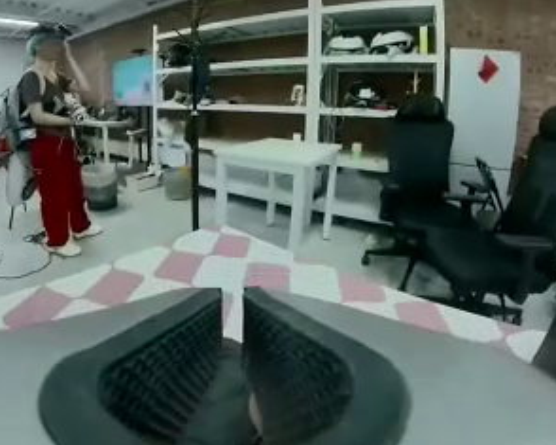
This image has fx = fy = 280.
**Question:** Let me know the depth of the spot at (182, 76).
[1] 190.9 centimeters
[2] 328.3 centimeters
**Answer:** 2

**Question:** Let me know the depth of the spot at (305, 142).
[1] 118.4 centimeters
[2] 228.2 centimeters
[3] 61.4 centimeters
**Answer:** 2

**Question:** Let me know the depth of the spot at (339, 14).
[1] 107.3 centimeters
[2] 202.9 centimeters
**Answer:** 2

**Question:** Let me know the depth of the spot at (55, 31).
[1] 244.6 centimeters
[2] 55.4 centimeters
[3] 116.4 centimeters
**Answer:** 3

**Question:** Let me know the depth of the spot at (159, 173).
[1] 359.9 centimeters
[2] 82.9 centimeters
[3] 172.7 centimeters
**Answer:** 1

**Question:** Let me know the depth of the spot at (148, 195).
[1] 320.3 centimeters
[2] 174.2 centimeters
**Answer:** 1

